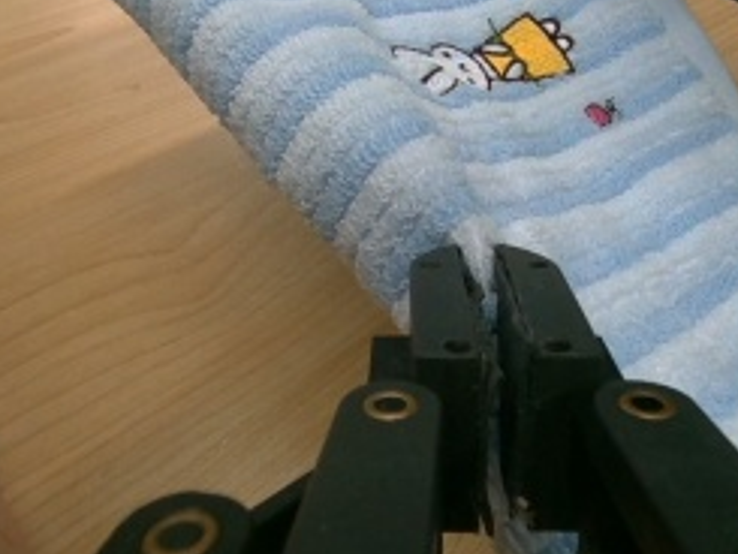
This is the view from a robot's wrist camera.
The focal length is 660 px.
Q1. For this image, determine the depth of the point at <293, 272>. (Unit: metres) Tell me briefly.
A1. Approximately 0.232 m.

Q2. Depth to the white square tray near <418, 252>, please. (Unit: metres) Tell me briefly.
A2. I'd need a view that shows the white square tray, and this one doesn't.

